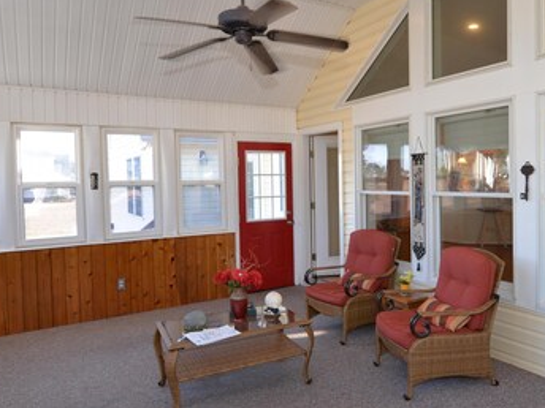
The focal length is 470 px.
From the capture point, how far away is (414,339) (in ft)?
10.9

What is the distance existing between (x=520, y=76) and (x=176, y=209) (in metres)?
4.31

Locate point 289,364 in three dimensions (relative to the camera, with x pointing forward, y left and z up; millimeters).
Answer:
(4013, -161, -1357)

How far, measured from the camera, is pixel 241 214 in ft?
21.5

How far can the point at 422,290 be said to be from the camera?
4.15 m

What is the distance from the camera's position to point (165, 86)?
589 centimetres

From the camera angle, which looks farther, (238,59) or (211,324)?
(238,59)

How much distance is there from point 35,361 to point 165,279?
1842 millimetres

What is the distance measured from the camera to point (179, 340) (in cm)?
337

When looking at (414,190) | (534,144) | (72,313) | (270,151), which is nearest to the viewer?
(534,144)

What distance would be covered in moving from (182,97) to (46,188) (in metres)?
1.89

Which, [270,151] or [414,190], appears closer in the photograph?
[414,190]

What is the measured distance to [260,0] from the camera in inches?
193

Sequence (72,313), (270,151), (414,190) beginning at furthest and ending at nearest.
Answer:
1. (270,151)
2. (72,313)
3. (414,190)

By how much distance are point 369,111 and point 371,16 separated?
108 centimetres

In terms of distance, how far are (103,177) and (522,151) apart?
4593 millimetres

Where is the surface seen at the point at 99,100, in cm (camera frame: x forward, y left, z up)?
(577, 199, 122)

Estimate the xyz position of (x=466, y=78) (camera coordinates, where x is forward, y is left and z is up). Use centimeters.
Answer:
(400, -175, 113)

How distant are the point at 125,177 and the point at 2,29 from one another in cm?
199

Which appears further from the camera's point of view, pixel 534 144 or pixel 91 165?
pixel 91 165

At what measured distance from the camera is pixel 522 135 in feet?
11.5

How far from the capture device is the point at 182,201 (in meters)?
6.32

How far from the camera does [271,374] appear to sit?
12.6 ft
